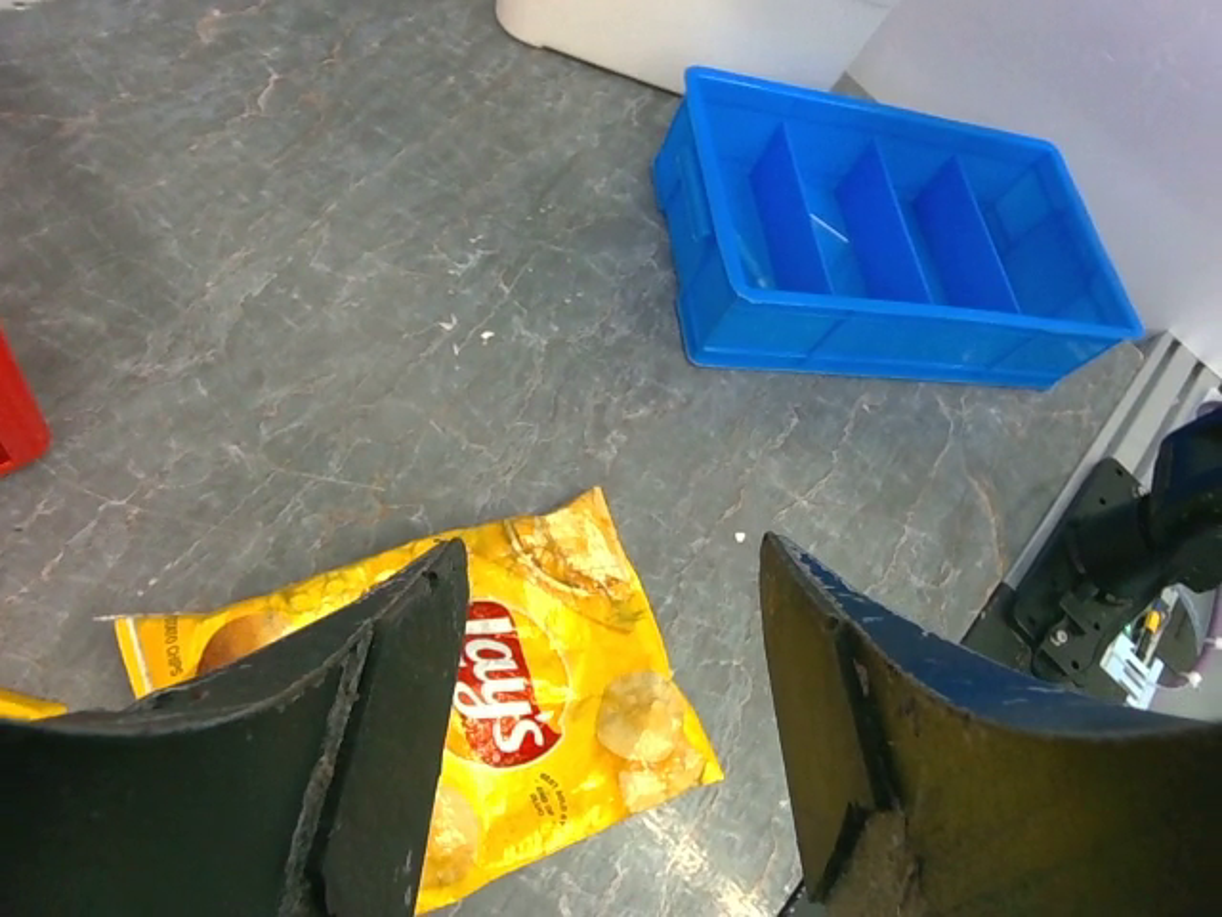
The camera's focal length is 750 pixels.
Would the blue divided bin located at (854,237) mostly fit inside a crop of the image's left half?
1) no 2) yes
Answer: 1
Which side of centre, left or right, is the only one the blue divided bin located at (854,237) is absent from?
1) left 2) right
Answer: 1
